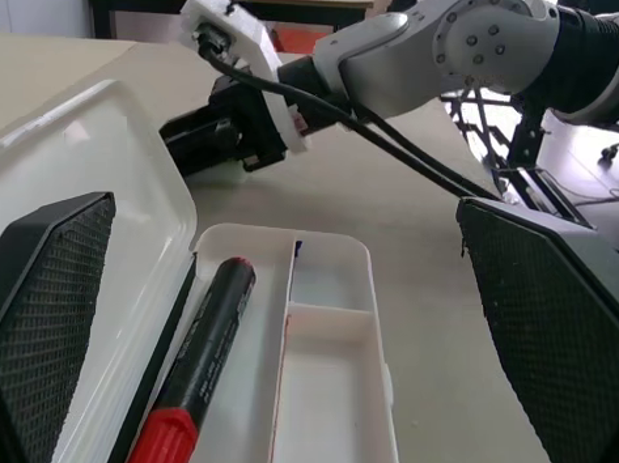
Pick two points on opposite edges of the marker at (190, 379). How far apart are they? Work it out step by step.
Actual span: about 1.8 cm
Edges: (171, 372), (215, 389)
Span in pixels = sqrt((215 - 171)^2 + (389 - 372)^2) = 47 px
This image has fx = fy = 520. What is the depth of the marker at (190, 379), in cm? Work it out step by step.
Distance = focal length * actual span / span in pixels = 520 * 1.8 / 47 = 19.9 cm
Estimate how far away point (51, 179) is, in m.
0.185
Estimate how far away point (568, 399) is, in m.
0.068
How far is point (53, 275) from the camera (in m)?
0.072
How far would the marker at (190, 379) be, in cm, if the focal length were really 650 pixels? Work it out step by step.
Distance = focal length * actual span / span in pixels = 650 * 1.8 / 47 = 24.9 cm
